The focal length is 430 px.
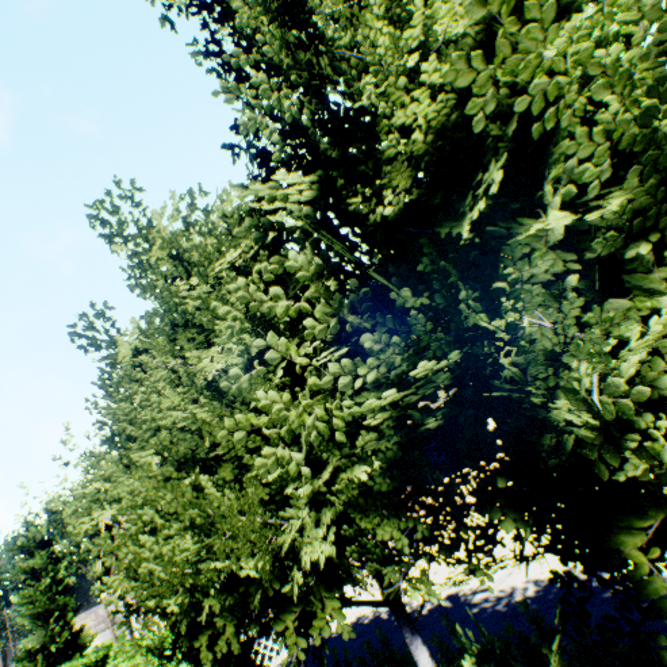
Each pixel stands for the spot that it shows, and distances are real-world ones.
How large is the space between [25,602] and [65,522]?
28746 millimetres

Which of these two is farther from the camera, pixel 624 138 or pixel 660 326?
pixel 660 326

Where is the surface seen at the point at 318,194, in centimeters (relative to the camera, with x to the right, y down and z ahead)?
(-10, -85, 268)

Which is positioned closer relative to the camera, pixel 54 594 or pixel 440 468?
pixel 440 468

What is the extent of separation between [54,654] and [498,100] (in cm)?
5413

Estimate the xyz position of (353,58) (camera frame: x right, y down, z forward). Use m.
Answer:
(0.12, -1.90, 3.10)

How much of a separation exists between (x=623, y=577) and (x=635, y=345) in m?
1.29

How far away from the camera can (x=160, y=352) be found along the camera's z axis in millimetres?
4981

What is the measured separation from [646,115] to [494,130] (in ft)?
2.19

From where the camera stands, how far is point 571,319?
5.25ft

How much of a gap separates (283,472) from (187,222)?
3.40m

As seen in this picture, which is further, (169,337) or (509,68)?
(169,337)

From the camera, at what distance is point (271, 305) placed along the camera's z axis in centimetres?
212

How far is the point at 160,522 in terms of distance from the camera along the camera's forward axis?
4019mm

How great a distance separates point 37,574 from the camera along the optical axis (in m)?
40.7

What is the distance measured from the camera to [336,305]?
210cm

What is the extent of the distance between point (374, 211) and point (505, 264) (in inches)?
56.0

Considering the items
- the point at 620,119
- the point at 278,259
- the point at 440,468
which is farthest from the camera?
the point at 440,468

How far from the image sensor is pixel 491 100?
1492 mm

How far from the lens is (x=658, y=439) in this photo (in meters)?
1.71

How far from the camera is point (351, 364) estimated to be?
2.09m

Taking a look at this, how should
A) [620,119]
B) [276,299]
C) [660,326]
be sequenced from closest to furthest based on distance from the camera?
1. [620,119]
2. [660,326]
3. [276,299]

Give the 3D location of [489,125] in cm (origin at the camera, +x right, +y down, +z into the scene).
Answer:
(71, -96, 212)
